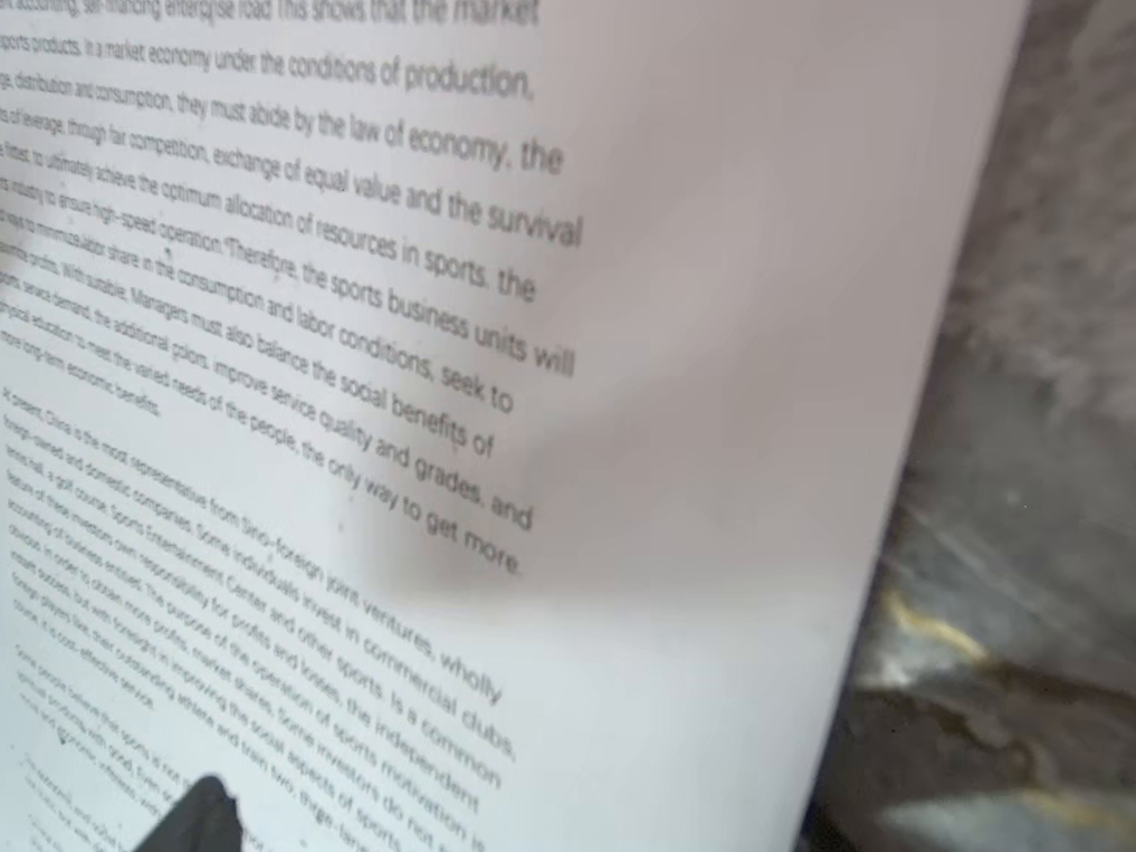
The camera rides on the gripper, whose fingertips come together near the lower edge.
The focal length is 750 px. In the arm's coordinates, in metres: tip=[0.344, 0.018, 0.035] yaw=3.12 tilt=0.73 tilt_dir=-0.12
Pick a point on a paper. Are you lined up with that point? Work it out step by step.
Paper: at (457, 79)
Where the gripper would land if lowered vertically: (535, 767)
Offset right in the image ~ -0.017 m
Offset up in the image ~ 0.081 m
Image right, in the arm's axes = (cos(yaw), sin(yaw)) = (cos(3.12), sin(3.12)) = (-1.000, 0.022)
Image up, in the arm's axes = (-sin(yaw), cos(yaw)) = (-0.022, -1.000)
Move = offset right * image right + offset up * image up = -0.017 * (-1.000, 0.022) + 0.081 * (-0.022, -1.000) = (0.015, -0.081) m
Target = tip + move = (0.344, 0.018) + (0.015, -0.081) = (0.359, -0.063) m
Length of the move = sqrt(0.015**2 + (-0.081)**2) = 0.082 m
Lined up (within 0.02 m)? 0.082 >= 0.02, so no
